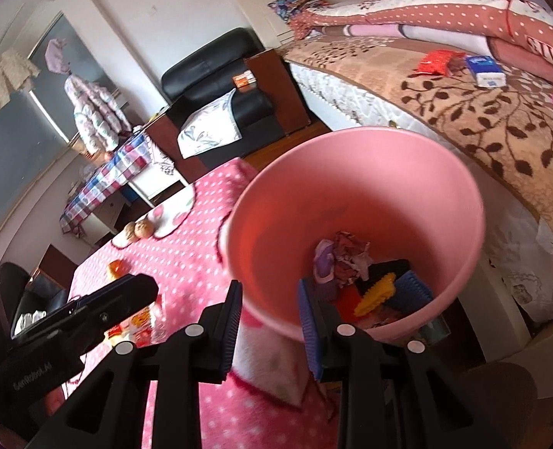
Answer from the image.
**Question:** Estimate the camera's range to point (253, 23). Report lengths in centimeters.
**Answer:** That's 127.9 cm.

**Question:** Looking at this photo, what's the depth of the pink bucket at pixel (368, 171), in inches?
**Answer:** It's 10.4 in away.

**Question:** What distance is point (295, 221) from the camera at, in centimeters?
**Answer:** The depth is 29.8 cm.

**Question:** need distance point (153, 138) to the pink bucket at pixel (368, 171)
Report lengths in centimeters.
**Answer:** I get 139.0 cm.

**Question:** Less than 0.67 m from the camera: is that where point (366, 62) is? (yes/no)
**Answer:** Yes

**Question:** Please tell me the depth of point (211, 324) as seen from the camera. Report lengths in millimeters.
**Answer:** Roughly 85 mm from the viewpoint.

